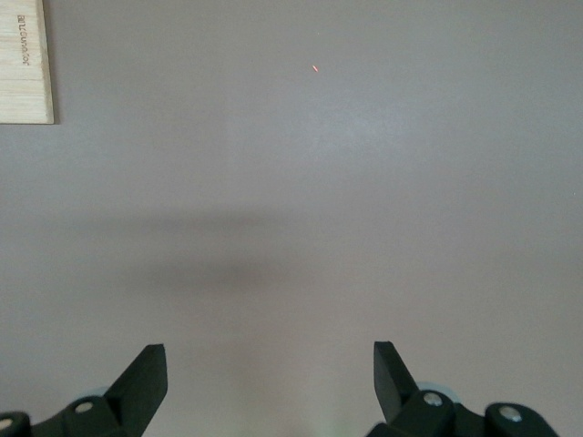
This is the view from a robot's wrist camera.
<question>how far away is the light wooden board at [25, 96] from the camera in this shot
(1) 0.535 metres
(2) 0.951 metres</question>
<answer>1</answer>
